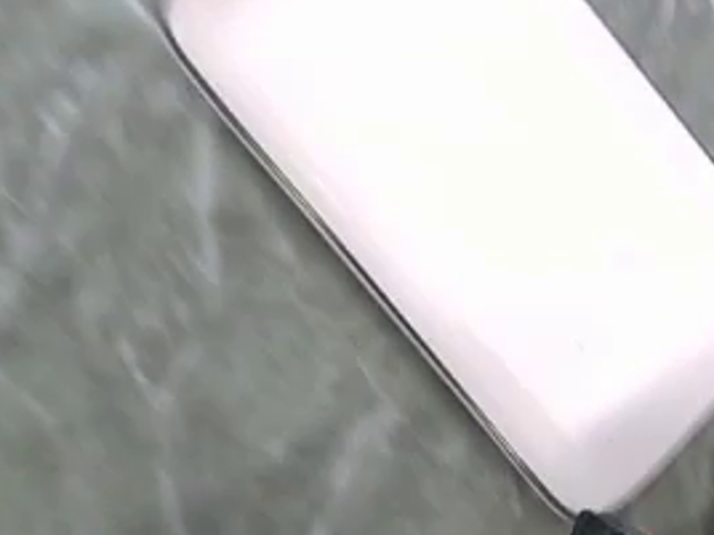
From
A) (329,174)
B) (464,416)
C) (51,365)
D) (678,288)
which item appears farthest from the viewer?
(678,288)

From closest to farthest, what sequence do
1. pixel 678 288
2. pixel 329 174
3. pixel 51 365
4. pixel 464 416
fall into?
1. pixel 51 365
2. pixel 329 174
3. pixel 464 416
4. pixel 678 288

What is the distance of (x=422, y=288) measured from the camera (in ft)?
1.238

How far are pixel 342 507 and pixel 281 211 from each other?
0.368 ft

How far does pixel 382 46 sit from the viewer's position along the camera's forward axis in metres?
0.410

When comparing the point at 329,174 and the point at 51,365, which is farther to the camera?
the point at 329,174

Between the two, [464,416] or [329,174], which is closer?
[329,174]

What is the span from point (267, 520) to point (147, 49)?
178 millimetres

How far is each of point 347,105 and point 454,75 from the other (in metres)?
0.051

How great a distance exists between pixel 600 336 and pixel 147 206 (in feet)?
0.599

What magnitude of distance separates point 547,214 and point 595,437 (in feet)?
0.299

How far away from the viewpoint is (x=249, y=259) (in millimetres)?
386

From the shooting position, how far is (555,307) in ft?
1.357

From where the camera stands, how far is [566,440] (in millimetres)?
383

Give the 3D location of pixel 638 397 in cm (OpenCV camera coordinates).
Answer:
(10.8, 5.1, 40.5)

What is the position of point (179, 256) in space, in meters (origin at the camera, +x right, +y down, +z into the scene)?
(-0.064, -0.003, 0.377)

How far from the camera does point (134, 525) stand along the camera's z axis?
34.4cm

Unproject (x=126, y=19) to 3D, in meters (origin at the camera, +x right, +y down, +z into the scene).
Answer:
(-0.085, -0.090, 0.395)

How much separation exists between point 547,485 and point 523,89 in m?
0.158

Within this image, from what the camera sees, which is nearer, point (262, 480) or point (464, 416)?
point (262, 480)

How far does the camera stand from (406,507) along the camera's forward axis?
38.1 cm

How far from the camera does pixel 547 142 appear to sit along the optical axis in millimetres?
428

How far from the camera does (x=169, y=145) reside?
0.387 metres
